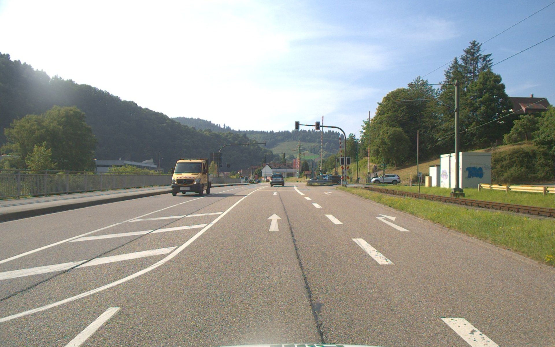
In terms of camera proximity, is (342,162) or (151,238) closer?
(151,238)

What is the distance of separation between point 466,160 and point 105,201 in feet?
93.9

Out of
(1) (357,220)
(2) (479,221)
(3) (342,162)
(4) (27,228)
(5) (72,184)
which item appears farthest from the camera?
(3) (342,162)

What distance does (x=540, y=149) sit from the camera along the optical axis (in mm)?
73592

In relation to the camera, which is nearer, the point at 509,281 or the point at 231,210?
the point at 509,281

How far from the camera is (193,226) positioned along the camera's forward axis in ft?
41.1

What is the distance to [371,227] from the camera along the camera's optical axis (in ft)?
40.9

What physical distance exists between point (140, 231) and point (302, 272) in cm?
580

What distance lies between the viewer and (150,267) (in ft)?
23.8

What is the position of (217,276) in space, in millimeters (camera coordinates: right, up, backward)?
(-920, -1439, -6679)

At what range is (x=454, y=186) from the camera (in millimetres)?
36964

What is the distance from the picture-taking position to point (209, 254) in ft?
27.8

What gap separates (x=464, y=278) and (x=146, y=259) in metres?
4.97

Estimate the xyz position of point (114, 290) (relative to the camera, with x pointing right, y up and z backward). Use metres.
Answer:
(-2.06, -1.41, -5.76)

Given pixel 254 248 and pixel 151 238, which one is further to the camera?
pixel 151 238

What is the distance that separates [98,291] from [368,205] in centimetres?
1595

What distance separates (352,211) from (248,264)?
10.4 m

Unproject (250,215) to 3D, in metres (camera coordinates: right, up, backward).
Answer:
(-1.07, -1.45, -15.68)

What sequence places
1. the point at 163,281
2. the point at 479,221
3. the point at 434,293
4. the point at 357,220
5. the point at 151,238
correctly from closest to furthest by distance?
the point at 434,293, the point at 163,281, the point at 151,238, the point at 479,221, the point at 357,220

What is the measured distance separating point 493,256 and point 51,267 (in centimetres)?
728

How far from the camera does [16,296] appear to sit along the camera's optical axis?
216 inches

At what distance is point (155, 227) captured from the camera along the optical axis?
1215 cm

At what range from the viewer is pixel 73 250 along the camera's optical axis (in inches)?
336
